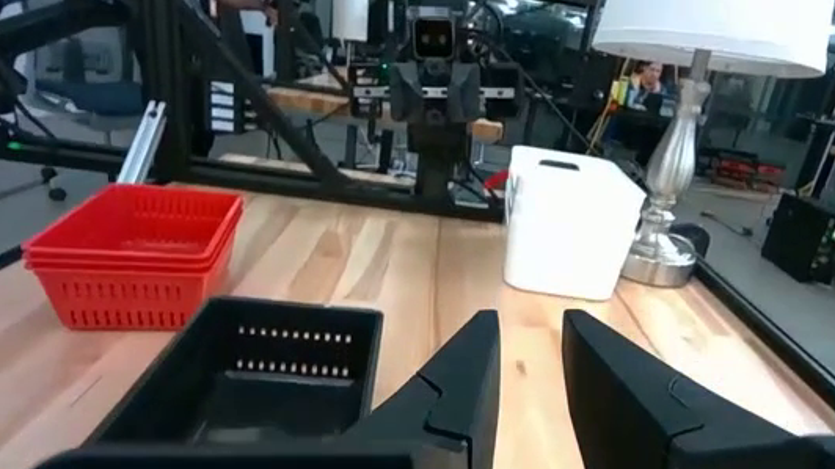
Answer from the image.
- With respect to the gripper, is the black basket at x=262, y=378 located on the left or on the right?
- left
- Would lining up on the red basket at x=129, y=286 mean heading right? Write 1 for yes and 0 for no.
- 0
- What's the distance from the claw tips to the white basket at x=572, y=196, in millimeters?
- 411mm
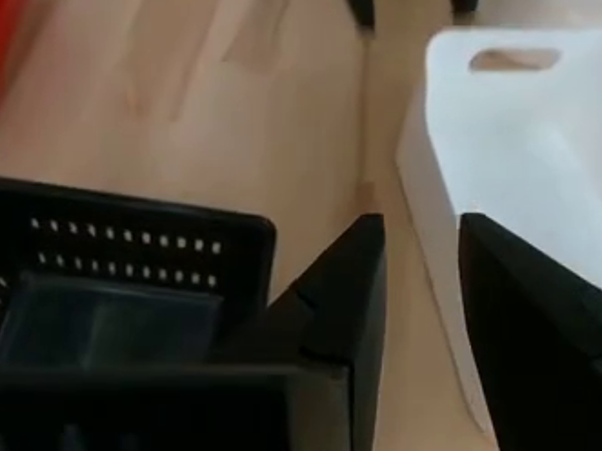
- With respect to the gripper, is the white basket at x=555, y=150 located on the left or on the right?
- right
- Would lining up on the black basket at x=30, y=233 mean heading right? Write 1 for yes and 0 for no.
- 0
